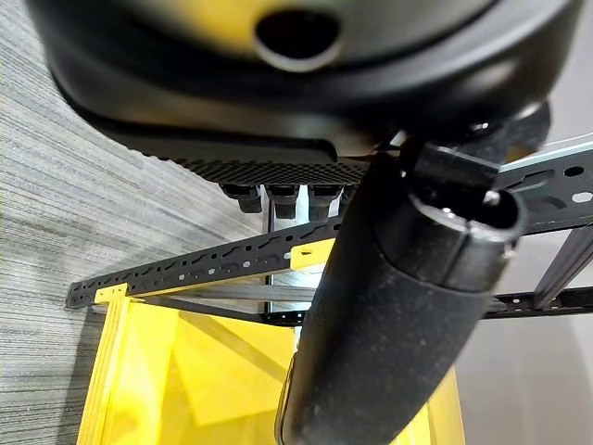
camera range to the spot at (90, 342): 52 centimeters
farther item, the spot at (212, 166) vs the spot at (78, 171): The spot at (78, 171)
sensor-to-spot at (412, 410) distance: 6 centimeters
distance from camera to the spot at (97, 215): 57 centimeters
the spot at (30, 43) camera range: 51 centimeters
the spot at (14, 423) distance from lens: 42 centimeters
